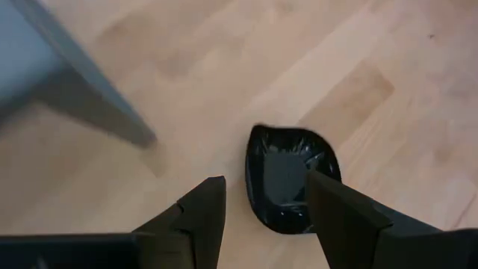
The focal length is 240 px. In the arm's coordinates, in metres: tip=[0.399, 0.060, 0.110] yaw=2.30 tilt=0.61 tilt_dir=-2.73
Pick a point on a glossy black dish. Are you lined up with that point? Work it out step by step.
Glossy black dish: pixel (290, 177)
Spot straight below the gripper: (225, 186)
Offset right in the image ≈ 0.053 m
Offset up in the image ≈ 0.007 m
Image right, in the arm's axes = (cos(yaw), sin(yaw)) = (cos(2.30), sin(2.30)) = (-0.666, 0.746)
Image up, in the arm's axes = (-sin(yaw), cos(yaw)) = (-0.746, -0.666)
Move = offset right * image right + offset up * image up = 0.053 * (-0.666, 0.746) + 0.007 * (-0.746, -0.666) = (-0.041, 0.035) m
Goal = tip + move = (0.399, 0.060) + (-0.041, 0.035) = (0.358, 0.095) m
Length of the move = sqrt((-0.041)^2 + 0.035^2) = 0.054 m
Lined up (within 0.02 m)? 0.054 >= 0.02, so no
